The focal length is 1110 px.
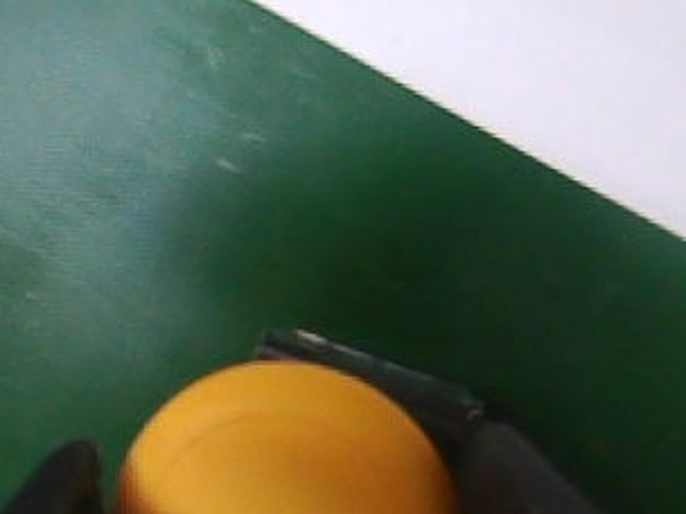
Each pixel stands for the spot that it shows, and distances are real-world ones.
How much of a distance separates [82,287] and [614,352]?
0.09 meters

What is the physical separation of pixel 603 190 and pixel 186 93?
0.12m

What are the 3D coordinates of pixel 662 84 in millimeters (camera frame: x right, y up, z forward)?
(73, 40, 261)

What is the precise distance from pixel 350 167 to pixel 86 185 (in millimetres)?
45

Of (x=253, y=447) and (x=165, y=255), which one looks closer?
(x=253, y=447)

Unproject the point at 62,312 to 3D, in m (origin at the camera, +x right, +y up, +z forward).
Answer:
(-0.048, -0.010, 0.190)

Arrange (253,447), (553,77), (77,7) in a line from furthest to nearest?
(553,77) > (77,7) > (253,447)

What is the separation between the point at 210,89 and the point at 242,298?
1.43 inches

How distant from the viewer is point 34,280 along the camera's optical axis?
189mm

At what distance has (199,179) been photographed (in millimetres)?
189

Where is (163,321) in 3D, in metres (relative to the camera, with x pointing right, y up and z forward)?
(-0.031, -0.011, 0.190)

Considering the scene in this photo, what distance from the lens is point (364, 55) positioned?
0.26 metres

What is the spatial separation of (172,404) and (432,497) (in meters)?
0.03

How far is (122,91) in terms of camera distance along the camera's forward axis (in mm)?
188

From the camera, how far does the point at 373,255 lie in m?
0.19

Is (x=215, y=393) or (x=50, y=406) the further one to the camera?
(x=50, y=406)

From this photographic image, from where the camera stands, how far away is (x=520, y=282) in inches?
7.55

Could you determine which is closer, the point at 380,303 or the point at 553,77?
the point at 380,303

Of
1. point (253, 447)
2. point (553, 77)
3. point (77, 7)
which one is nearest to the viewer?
point (253, 447)

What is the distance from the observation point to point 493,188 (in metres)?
0.19

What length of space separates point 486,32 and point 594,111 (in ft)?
0.10

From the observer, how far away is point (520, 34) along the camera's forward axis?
25.9 cm

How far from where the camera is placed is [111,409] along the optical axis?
7.51 inches
